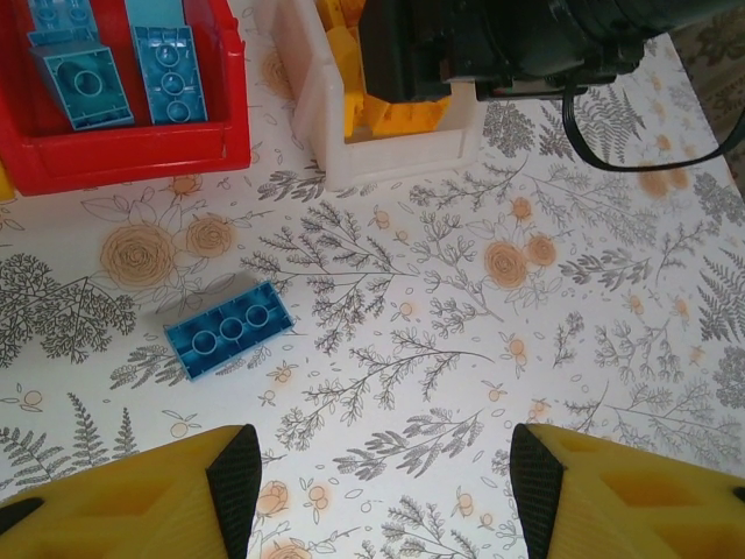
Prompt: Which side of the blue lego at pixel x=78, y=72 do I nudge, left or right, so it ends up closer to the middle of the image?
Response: left

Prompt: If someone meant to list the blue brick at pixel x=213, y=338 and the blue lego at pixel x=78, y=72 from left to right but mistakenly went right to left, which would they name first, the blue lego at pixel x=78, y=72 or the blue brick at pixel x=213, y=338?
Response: the blue brick

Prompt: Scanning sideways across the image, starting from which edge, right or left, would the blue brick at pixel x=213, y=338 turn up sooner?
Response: left

